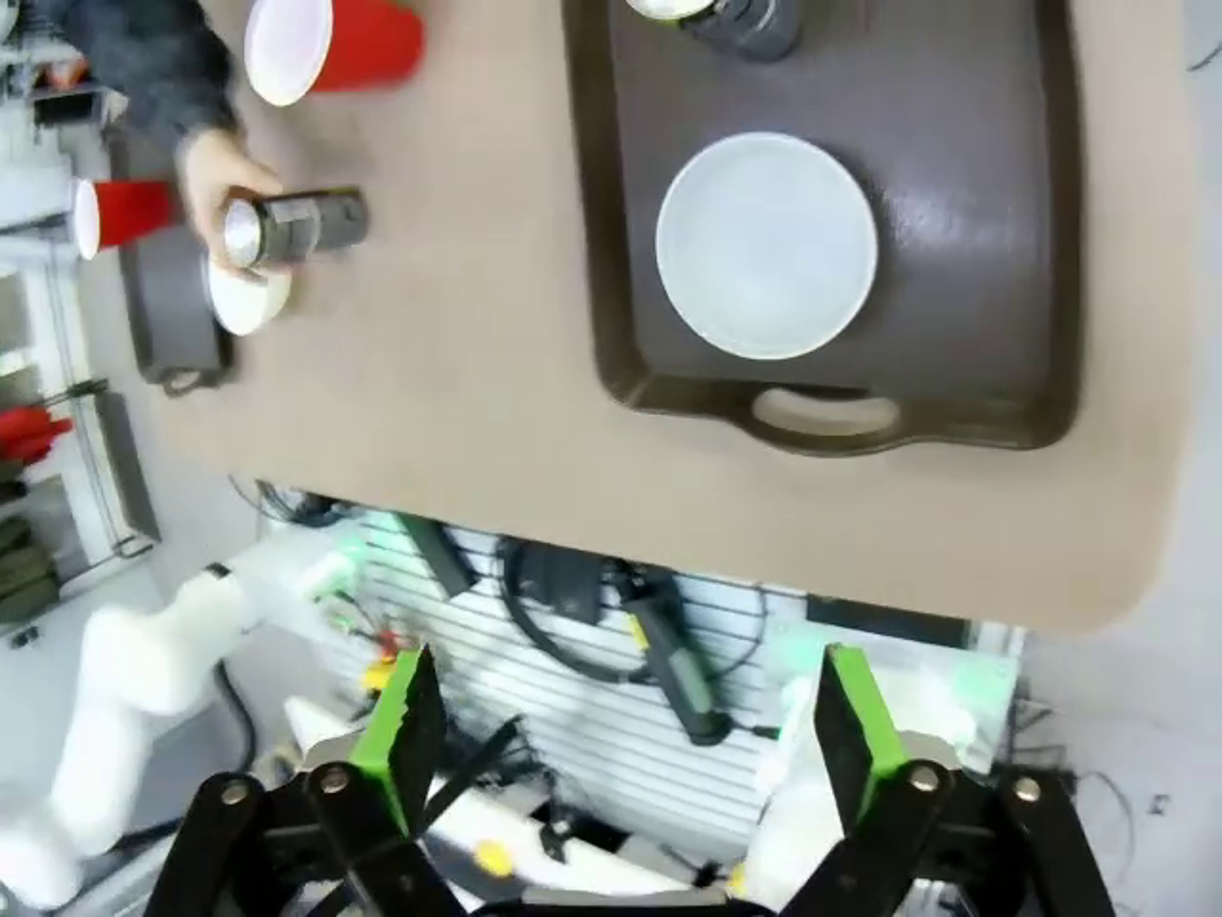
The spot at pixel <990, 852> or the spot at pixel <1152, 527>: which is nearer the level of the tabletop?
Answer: spot at pixel <1152, 527>
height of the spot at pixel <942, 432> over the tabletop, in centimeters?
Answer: 2.3
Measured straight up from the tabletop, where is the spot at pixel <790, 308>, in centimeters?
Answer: 1.6
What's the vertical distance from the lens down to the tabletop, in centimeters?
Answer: 38.9
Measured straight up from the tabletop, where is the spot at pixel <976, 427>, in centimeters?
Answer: 1.9
